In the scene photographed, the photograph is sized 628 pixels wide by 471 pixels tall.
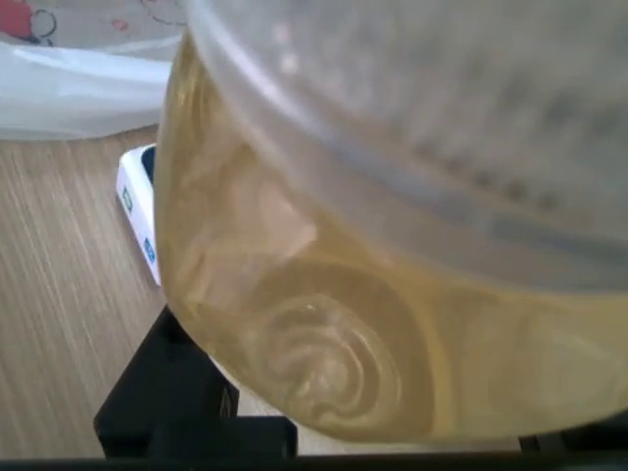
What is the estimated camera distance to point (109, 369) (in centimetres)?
30.2

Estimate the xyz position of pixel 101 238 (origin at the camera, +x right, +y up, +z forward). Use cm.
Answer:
(-16.5, -0.2, 33.7)

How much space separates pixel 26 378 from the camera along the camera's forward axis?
283 mm

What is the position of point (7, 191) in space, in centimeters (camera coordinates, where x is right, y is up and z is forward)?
(-23.2, 3.3, 32.7)

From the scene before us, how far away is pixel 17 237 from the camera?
0.317 metres

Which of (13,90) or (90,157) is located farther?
(90,157)

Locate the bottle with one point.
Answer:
(428, 266)

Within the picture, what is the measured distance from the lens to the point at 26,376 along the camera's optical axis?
28.4cm

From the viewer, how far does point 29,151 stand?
344 millimetres

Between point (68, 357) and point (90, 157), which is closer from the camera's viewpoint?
point (68, 357)

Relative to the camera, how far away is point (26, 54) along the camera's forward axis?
0.298 m

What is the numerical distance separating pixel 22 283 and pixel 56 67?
155mm

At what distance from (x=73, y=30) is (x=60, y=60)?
123 millimetres

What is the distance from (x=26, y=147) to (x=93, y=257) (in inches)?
4.22

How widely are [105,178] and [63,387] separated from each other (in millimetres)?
165

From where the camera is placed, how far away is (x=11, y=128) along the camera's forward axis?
0.329 m

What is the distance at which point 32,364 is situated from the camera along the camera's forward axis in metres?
0.288
